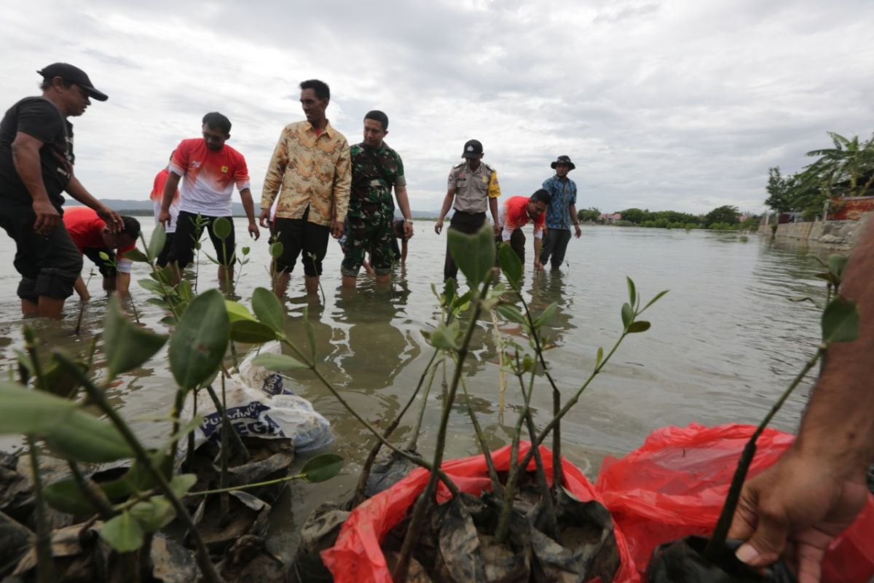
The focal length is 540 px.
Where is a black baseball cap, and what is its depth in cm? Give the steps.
Location: (73, 78)
Endpoints: (48, 65), (108, 96)
Size in the image = √((108 − 48)² + (96 − 65)²) = 68 px
True size ≈ 31.8 cm
Depth = focal length × true size / size in the image = 540 × 31.8 / 68 = 252.5 cm
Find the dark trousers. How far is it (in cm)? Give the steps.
Location: (462, 227)
Endpoints: (443, 280), (471, 213)
Size in the image = √((471 − 443)² + (280 − 213)²) = 73 px
True size ≈ 59.8 cm
Depth = focal length × true size / size in the image = 540 × 59.8 / 73 = 442.4 cm
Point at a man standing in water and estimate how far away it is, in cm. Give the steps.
Location: (307, 189)
Endpoints: (280, 295), (318, 80)
Size in the image = √((318 − 280)² + (295 − 80)²) = 218 px
True size ≈ 129.4 cm
Depth = focal length × true size / size in the image = 540 × 129.4 / 218 = 320.5 cm
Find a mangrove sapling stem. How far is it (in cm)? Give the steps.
Location: (555, 395)
Endpoints: (516, 288), (556, 496)
Size in the image = √((556 − 516)² + (496 − 288)²) = 212 px
True size ≈ 49.7 cm
Depth = focal length × true size / size in the image = 540 × 49.7 / 212 = 126.6 cm
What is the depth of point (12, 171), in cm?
242.7
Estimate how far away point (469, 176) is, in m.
4.35
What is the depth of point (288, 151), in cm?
317.8
